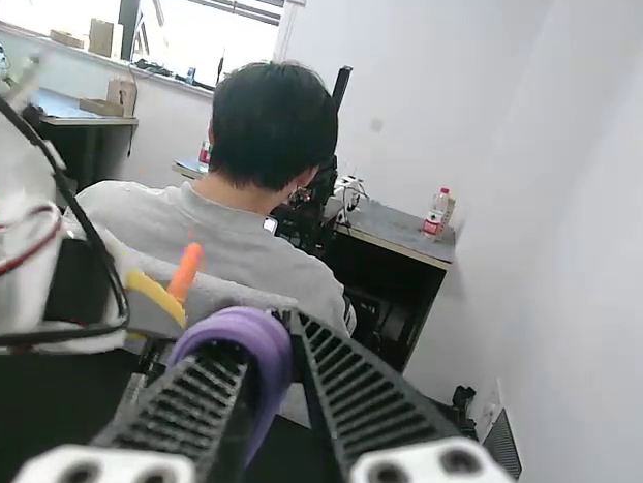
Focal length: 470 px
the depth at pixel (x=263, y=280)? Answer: approx. 683 mm
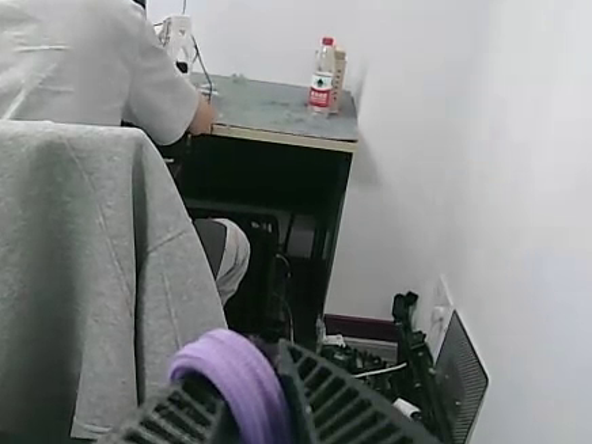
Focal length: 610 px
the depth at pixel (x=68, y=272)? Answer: approx. 650 mm
